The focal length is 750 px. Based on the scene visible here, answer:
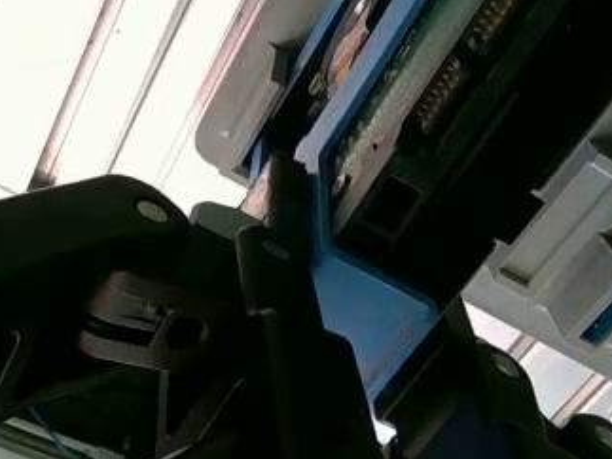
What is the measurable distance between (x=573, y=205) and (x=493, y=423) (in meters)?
0.18

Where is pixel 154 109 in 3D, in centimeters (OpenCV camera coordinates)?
(-5.3, -4.2, 26.6)

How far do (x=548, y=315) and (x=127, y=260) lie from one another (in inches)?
8.99

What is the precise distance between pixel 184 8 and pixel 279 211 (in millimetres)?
143

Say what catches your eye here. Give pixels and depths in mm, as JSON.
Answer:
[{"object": "disk", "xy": [480, 21], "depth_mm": 106}]

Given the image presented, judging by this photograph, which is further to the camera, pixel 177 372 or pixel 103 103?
pixel 103 103

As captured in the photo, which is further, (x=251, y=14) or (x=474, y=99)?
(x=251, y=14)

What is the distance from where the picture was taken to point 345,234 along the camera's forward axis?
0.391 feet

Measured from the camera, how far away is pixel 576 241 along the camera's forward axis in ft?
0.89

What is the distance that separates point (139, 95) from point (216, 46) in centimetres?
3.2

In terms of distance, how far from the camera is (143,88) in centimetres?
26.2

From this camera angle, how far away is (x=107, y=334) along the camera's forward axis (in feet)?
0.34

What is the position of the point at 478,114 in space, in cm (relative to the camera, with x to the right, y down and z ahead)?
(2.4, -1.6, 10.9)

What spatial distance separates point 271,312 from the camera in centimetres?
9.5

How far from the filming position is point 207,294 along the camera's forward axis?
10.7 centimetres

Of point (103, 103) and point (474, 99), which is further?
point (103, 103)

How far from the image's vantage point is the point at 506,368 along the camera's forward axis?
11.8cm

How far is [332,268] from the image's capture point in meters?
0.12
